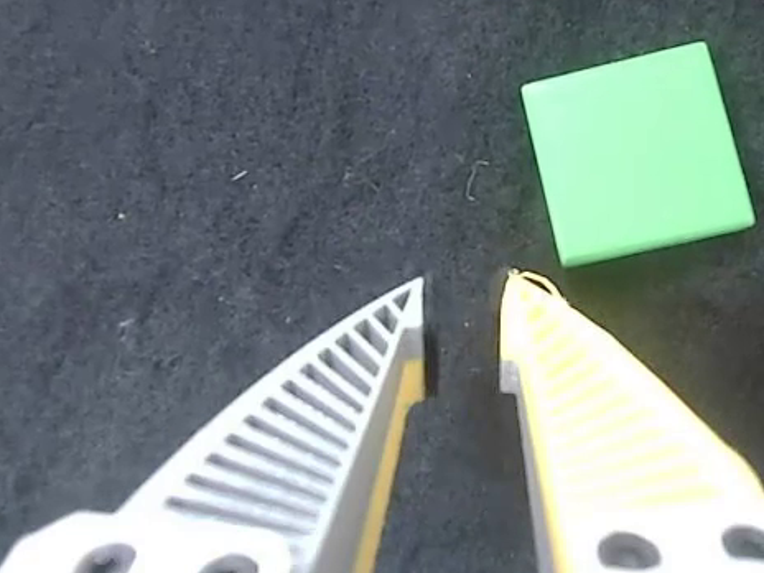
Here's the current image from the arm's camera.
Q: I need the width of the green square at column 636, row 150. (in mm) Leave out the unit.
A: 35
